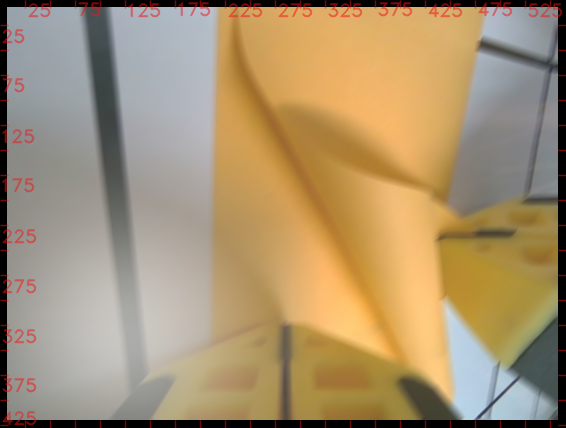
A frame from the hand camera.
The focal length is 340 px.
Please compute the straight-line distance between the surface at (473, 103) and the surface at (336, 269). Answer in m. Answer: 0.088 metres
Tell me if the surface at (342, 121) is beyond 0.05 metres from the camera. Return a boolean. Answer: true
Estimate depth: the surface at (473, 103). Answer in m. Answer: 0.131 metres
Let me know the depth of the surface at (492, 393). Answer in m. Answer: 0.212 metres
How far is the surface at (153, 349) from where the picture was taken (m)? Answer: 0.074 metres
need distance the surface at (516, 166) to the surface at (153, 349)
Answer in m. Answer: 0.179 metres
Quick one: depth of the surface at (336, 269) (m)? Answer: 0.102 metres
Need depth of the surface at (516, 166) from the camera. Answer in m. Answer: 0.166 metres
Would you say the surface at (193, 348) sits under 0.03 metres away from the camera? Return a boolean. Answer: false
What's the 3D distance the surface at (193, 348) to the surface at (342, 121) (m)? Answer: 0.069 metres
